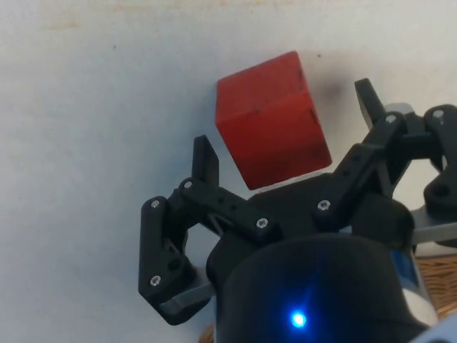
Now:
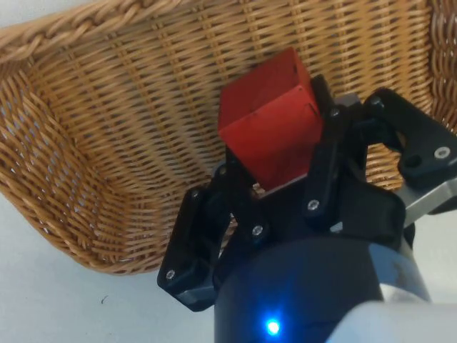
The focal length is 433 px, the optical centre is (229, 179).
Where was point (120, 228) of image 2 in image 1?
out of view
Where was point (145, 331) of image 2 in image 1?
out of view
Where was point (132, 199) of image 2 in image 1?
out of view
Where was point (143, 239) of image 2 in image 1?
out of view
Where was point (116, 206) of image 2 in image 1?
out of view
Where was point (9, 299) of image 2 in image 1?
out of view
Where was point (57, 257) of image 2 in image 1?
out of view
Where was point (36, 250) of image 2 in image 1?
out of view
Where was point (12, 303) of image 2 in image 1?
out of view
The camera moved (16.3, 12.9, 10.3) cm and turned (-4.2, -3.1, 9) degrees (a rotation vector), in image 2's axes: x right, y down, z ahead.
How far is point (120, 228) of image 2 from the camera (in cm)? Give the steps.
In image 1: out of view, so can't triangulate
Depth by eye ≈ 33.1 cm
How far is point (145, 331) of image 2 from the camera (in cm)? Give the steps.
In image 1: out of view, so can't triangulate
Depth by eye ≈ 49.3 cm
